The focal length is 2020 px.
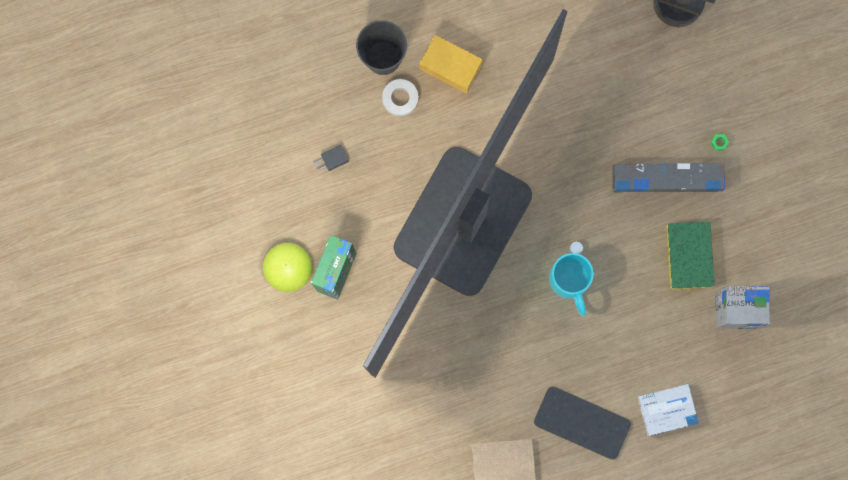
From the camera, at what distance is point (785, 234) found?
345.5 centimetres

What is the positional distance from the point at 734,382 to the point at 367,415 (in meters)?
0.62

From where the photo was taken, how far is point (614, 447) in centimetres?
341.2

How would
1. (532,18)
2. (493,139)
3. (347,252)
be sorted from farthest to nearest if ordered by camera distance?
(532,18), (347,252), (493,139)

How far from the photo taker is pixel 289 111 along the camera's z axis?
3.48 metres

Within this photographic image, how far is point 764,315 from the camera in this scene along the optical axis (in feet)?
10.86

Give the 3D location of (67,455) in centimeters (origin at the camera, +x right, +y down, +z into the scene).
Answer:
(-60.5, 36.5, 342.6)

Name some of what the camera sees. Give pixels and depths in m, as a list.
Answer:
- box [669,177]: 3.432 m

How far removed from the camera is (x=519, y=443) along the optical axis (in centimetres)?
339.9

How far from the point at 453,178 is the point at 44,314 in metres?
0.74

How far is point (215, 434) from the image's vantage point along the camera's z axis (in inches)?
134.96

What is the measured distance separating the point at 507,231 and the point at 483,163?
1.367 ft

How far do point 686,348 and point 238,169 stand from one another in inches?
32.49

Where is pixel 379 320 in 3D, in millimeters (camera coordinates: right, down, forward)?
(-76, 137, 3446)

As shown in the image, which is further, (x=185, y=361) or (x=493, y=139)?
(x=185, y=361)

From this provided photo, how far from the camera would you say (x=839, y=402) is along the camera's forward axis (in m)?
3.42

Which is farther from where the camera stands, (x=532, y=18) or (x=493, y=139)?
(x=532, y=18)

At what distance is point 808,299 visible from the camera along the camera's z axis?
3443mm
